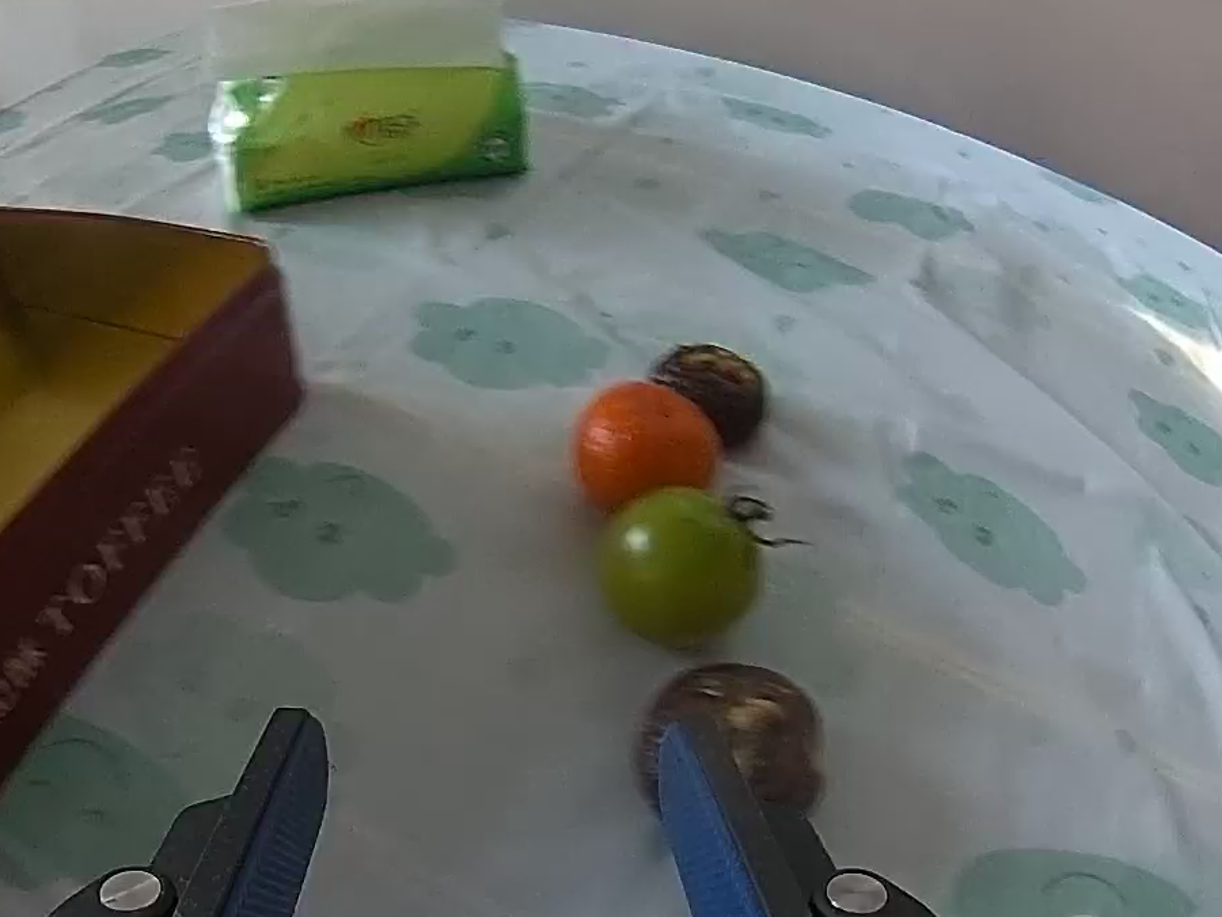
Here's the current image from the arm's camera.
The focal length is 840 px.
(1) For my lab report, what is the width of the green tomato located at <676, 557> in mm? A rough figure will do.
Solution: 34 mm
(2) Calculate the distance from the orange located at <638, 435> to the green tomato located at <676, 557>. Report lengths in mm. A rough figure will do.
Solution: 41 mm
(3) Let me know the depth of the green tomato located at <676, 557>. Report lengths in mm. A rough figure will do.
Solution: 172 mm
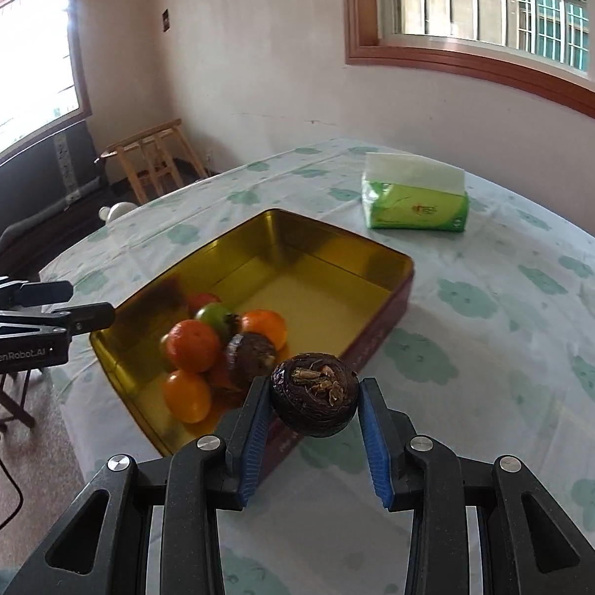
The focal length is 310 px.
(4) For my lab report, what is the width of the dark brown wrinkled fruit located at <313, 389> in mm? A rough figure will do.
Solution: 33 mm
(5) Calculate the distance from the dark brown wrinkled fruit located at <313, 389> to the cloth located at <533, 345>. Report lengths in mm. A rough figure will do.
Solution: 242 mm
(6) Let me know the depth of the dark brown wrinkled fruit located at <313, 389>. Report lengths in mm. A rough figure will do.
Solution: 108 mm
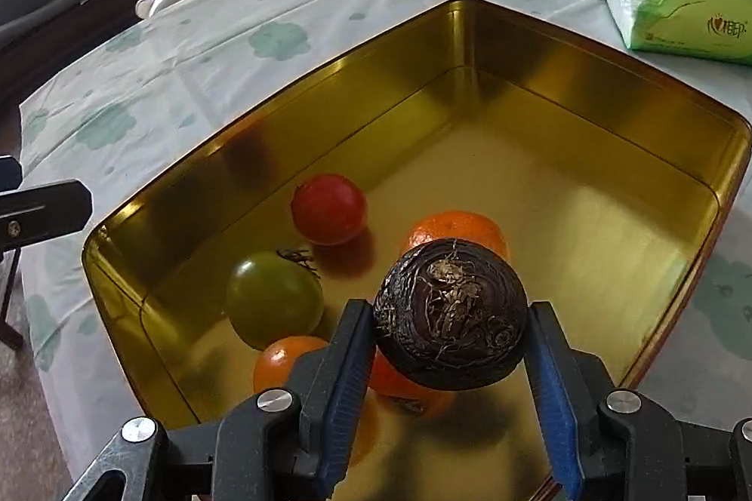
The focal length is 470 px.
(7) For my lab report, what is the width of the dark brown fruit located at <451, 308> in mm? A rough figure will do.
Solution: 37 mm
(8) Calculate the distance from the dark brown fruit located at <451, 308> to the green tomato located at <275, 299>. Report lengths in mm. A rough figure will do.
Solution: 74 mm
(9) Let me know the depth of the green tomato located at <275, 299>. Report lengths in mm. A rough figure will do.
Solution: 148 mm
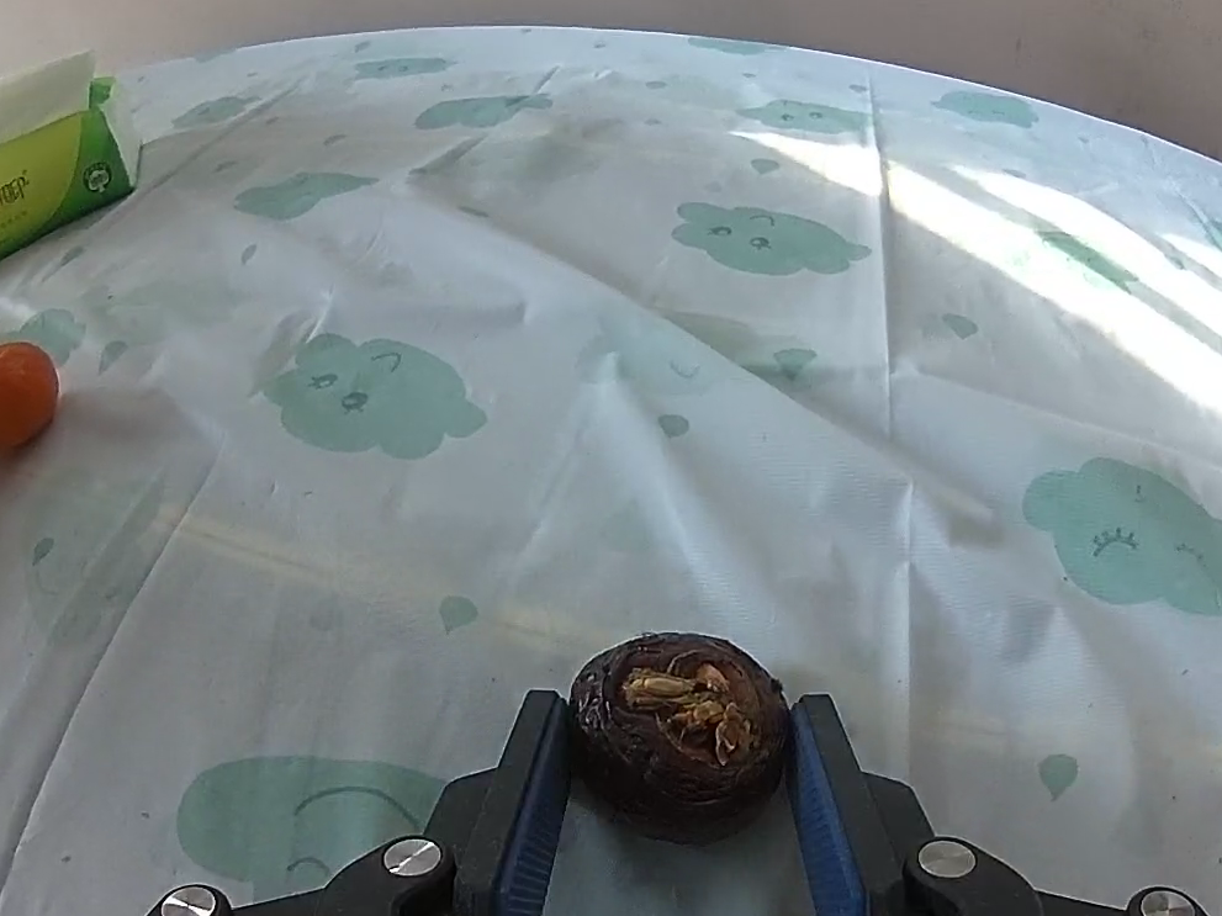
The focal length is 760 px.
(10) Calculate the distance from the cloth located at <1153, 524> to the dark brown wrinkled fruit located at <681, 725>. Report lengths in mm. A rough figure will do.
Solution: 132 mm
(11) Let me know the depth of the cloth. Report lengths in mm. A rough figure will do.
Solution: 161 mm
